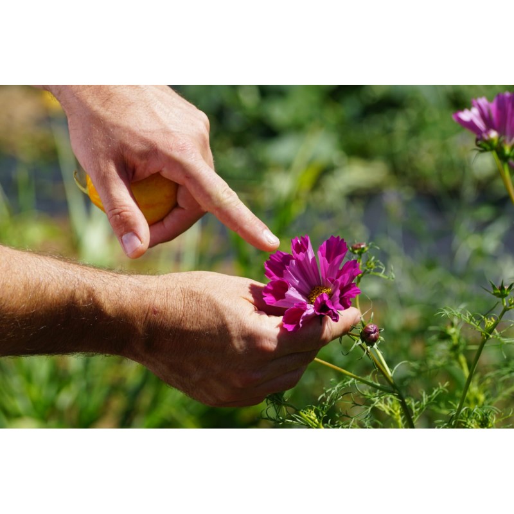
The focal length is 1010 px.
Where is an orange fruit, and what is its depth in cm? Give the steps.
Location: (146, 196)
Endpoints: (87, 192), (176, 198)
Span in pixels = sqrt((176 - 87)^2 + (198 - 192)^2) = 89 px
Physical span ≈ 6.3 cm
Distance = focal length * physical span / span in pixels = 1010 * 6.3 / 89 = 71.5 cm
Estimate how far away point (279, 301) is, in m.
0.601
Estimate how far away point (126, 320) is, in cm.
63.6
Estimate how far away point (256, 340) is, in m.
0.611
